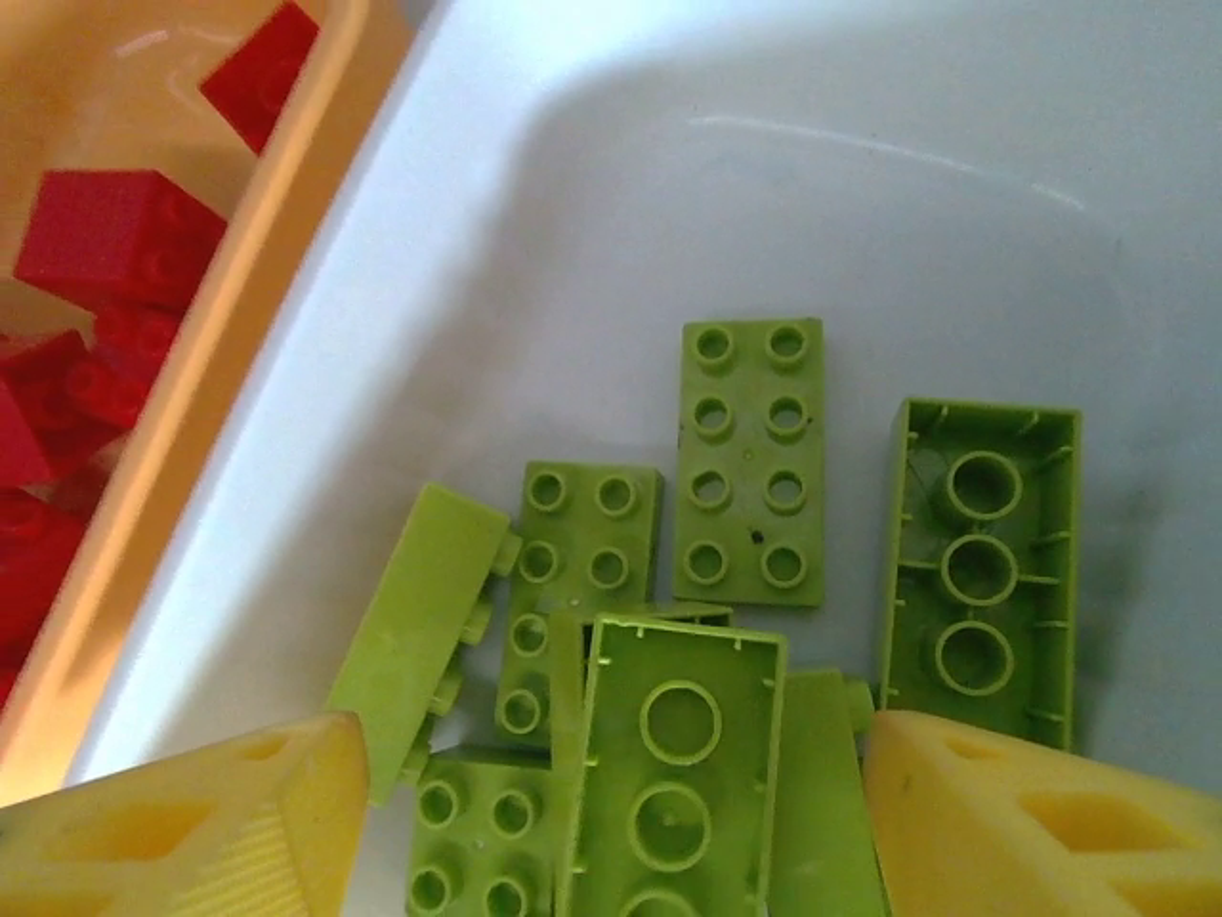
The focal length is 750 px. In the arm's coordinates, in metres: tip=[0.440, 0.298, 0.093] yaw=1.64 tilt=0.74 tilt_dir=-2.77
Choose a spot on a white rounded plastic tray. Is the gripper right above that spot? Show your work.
White rounded plastic tray: pixel (978, 182)
Where the gripper would land: (664, 727)
Gap right in the picture: about 0.067 m
Gap up in the picture: about 0.116 m
Picture right, in the arm's axes = (cos(yaw), sin(yaw)) = (cos(1.64), sin(1.64)) = (-0.069, 0.998)
Picture up, in the arm's axes = (-sin(yaw), cos(yaw)) = (-0.998, -0.069)
Move = gap right * picture right + gap up * picture up = 0.067 * (-0.069, 0.998) + 0.116 * (-0.998, -0.069) = (-0.120, 0.059) m
New position = tip + move = (0.440, 0.298) + (-0.120, 0.059) = (0.320, 0.357) m
Length of the move = sqrt((-0.120)^2 + 0.059^2) = 0.134 m
Lined up (within 0.02 m)? 0.134 >= 0.02, so no
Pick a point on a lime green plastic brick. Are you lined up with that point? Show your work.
Lime green plastic brick: pixel (749, 505)
Where the gripper would land: (664, 727)
Gap right in the picture: about 0.012 m
Gap up in the picture: about 0.042 m
Picture right, in the arm's axes = (cos(yaw), sin(yaw)) = (cos(1.64), sin(1.64)) = (-0.069, 0.998)
Picture up, in the arm's axes = (-sin(yaw), cos(yaw)) = (-0.998, -0.069)
Move = gap right * picture right + gap up * picture up = 0.012 * (-0.069, 0.998) + 0.042 * (-0.998, -0.069) = (-0.043, 0.009) m
New position = tip + move = (0.440, 0.298) + (-0.043, 0.009) = (0.397, 0.307) m
Length of the move = sqrt((-0.043)^2 + 0.009^2) = 0.044 m
Lined up (within 0.02 m)? 0.044 >= 0.02, so no
